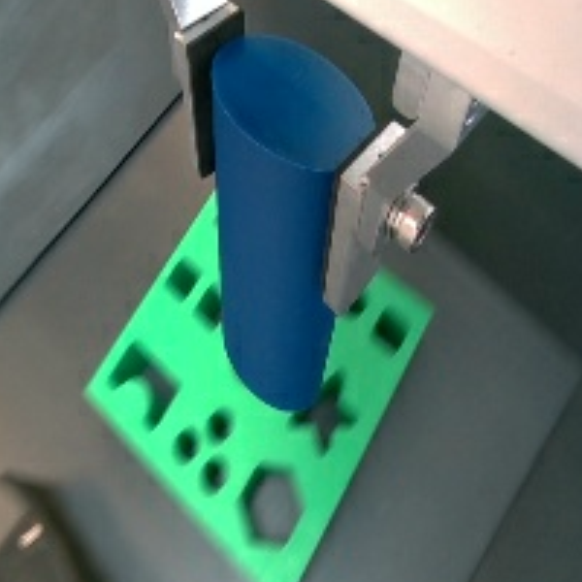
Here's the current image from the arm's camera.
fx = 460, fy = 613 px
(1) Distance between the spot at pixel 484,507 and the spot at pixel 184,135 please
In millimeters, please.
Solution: About 442mm
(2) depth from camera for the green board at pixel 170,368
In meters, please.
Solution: About 0.412m
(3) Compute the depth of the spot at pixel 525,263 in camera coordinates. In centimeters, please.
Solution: About 43.5cm
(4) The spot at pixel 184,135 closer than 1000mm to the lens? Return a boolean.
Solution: True
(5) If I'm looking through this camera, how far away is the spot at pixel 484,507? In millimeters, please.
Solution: About 410mm
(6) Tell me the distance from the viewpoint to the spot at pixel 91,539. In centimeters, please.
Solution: About 41.7cm
